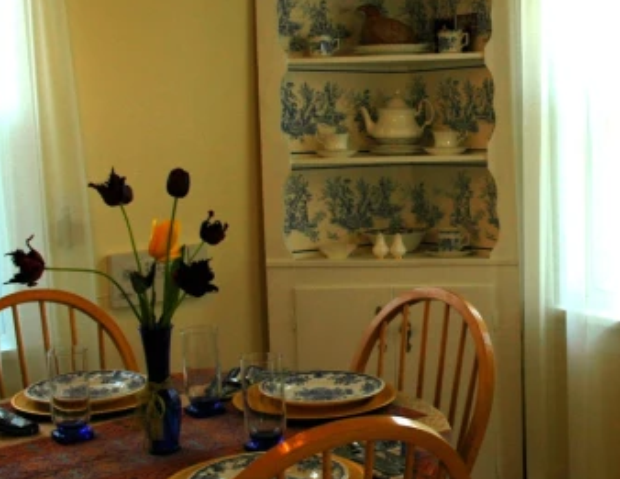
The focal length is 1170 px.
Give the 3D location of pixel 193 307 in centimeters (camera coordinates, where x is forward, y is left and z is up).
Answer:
(372, 36, -21)

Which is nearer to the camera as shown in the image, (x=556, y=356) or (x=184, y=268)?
(x=184, y=268)

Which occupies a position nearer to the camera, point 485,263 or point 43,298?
point 43,298

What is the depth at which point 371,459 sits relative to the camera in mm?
1724

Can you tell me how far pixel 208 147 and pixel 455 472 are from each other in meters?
2.08

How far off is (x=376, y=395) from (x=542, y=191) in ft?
4.21

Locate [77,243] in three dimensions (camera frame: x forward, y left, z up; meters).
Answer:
(3.39, 0.66, -0.01)

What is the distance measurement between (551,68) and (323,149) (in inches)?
32.1

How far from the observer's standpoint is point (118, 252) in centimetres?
352

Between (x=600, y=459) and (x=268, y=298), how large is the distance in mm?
1140

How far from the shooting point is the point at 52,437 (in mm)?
2364

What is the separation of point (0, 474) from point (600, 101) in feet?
6.42

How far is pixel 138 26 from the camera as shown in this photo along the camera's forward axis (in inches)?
139

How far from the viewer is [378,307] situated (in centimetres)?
362

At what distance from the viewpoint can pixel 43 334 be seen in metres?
3.20

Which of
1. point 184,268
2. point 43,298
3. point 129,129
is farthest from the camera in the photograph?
point 129,129

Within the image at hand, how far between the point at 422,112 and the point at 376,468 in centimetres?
207

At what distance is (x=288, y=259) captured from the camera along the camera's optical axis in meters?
3.71

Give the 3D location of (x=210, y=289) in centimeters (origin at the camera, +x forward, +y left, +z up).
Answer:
(220, 18, -9)

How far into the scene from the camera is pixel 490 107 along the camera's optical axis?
3.71m

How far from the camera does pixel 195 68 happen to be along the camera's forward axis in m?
3.66

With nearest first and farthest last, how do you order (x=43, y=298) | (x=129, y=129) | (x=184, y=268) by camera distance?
1. (x=184, y=268)
2. (x=43, y=298)
3. (x=129, y=129)

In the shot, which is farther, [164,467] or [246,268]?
[246,268]
